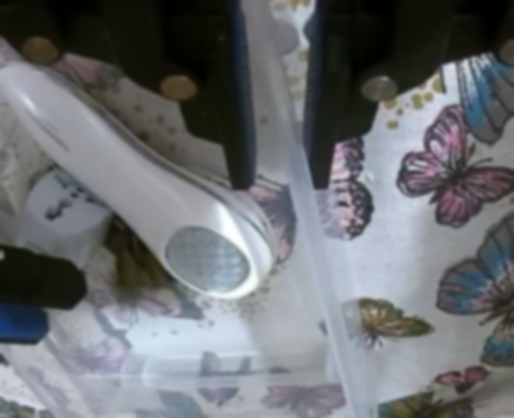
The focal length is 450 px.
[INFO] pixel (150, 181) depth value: 17 cm.
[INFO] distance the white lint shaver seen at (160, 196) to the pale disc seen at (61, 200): 5 cm.
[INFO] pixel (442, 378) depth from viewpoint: 22 cm.
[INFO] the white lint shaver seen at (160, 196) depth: 17 cm.
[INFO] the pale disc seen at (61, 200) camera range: 18 cm.
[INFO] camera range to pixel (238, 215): 17 cm.
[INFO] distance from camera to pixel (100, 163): 17 cm.
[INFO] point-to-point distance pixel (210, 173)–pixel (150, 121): 3 cm.
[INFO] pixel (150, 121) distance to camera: 19 cm.
